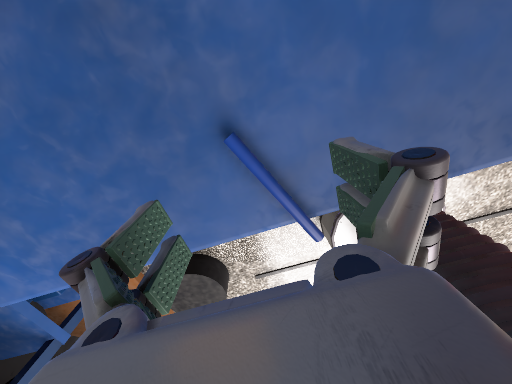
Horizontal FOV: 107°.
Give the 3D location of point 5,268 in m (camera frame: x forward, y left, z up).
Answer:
(0.283, 0.374, -0.114)

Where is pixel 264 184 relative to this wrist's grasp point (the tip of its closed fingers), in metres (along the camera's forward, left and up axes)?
(0.093, -0.013, 0.018)

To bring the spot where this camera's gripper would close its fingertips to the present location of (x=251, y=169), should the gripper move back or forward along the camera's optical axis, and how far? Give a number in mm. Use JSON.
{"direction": "forward", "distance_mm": 84}

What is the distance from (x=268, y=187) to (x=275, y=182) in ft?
0.033

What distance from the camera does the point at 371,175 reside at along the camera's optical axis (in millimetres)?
79

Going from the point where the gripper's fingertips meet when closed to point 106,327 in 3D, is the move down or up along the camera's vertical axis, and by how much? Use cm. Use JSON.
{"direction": "down", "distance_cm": 2.2}

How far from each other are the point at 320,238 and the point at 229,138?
174 millimetres

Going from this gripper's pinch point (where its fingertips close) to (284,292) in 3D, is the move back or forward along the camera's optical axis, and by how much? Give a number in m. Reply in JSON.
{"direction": "back", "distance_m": 0.088}

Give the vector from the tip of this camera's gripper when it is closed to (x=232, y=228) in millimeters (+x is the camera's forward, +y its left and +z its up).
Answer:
(135, 30, -42)

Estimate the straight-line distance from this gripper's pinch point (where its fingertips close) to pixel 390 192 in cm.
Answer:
8.5

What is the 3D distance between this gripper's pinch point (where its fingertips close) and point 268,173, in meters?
0.096

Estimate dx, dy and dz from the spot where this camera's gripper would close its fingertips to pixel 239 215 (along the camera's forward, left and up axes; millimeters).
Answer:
(126, 20, -23)

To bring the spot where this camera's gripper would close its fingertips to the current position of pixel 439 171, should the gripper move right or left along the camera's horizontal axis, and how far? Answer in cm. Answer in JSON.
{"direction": "right", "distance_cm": 6.1}

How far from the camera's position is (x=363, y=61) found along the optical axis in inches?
7.27

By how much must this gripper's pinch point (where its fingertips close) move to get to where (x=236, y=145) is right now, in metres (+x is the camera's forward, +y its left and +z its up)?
(0.071, 0.018, 0.058)

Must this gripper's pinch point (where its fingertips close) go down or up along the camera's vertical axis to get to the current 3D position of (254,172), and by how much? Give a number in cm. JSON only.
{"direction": "up", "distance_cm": 3.1}

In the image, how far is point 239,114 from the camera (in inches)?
7.95

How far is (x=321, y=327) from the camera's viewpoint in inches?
1.11

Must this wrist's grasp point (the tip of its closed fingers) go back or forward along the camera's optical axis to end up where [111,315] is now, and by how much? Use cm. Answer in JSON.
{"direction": "back", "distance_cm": 8.2}
